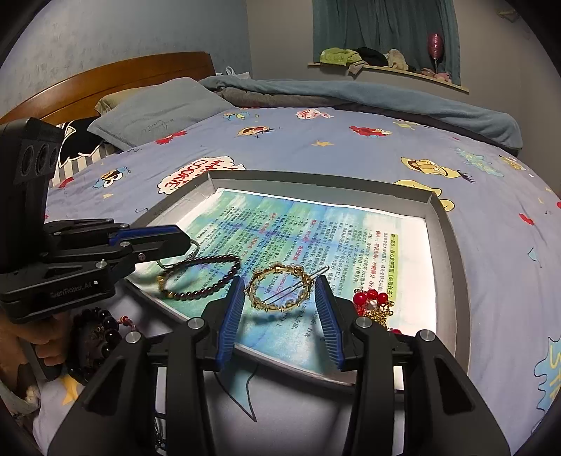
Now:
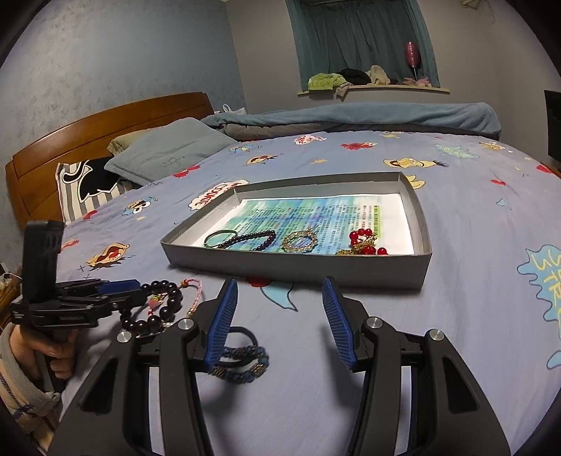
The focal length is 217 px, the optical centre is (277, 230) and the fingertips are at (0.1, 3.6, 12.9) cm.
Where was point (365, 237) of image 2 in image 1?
[376, 305]
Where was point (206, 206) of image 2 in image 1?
[174, 192]
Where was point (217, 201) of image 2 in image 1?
[187, 188]
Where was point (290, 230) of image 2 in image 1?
[268, 258]
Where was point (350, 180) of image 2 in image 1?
[363, 188]
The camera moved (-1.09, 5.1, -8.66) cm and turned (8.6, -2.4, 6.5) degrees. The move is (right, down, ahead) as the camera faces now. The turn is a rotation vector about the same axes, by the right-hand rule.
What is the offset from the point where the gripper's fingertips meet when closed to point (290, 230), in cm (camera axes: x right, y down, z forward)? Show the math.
In image 1: (268, 258)
Lens distortion: small
Corrected for the turn = (268, 258) rotated by (-8.6, 2.4, -6.5) degrees = (282, 292)
Disparity in y = 292 - 230 = 62 px
Pixels from centre = 292 - 230 = 62 px
Depth = (focal length * move down - pixels from centre * move ahead) / disparity = (217 * 5.1 - 62 * (-8.66)) / 62 = (1106.7 - (-536.92)) / 62 = 1643.62 / 62 = 26.5 cm
Right of the camera = (x - centre x) * depth / focal length = (290 - 277) * 26.5 / 217 = 1.6 cm
Down from the camera = (y - centre y) * depth / focal length = (230 - 230) * 26.5 / 217 = 0.0 cm
From the fingertips = (right, down, depth) - fingertips = (1.6, 0.0, 26.5) - (0.1, 3.6, 12.9) = (1.5, -3.6, 13.6) cm
Is that point where the fingertips would close? no
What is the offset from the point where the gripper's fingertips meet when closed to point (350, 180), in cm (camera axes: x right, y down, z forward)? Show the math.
In image 1: (363, 188)
Lens distortion: small
Corrected for the turn = (363, 188) rotated by (-8.6, 2.4, -6.5) degrees = (368, 211)
Disparity in y = 211 - 180 = 31 px
Pixels from centre = 211 - 230 = -19 px
Depth = (focal length * move down - pixels from centre * move ahead) / disparity = (217 * 5.1 - (-19) * (-8.66)) / 31 = (1106.7 - 164.54) / 31 = 942.16 / 31 = 30.4 cm
Right of the camera: about 10.8 cm
Down from the camera: about -7.5 cm
From the fingertips = (right, down, depth) - fingertips = (10.8, -7.5, 30.4) - (0.1, 3.6, 12.9) = (10.7, -11.1, 17.5) cm
Is that point where the fingertips would close? no
